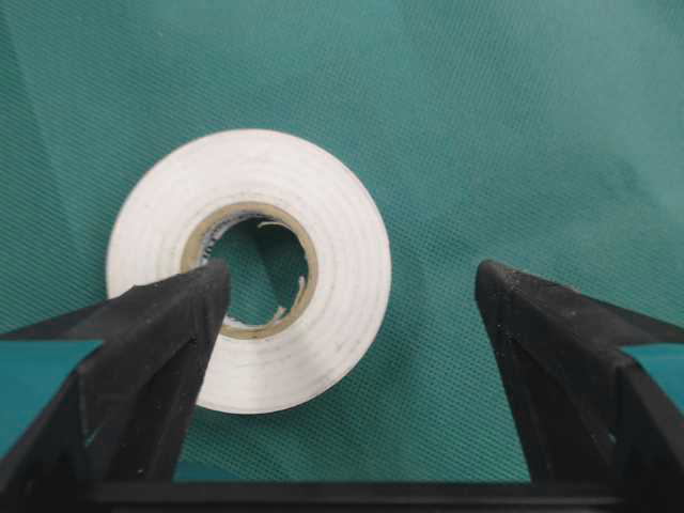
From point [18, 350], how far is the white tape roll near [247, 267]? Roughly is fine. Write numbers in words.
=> One hundred millimetres
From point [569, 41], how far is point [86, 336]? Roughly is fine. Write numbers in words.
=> One hundred sixty-one millimetres
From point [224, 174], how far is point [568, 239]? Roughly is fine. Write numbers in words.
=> Ninety-nine millimetres
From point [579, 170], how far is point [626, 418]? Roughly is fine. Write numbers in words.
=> One hundred eighteen millimetres
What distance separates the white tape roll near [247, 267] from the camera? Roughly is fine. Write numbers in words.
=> One hundred ninety-eight millimetres
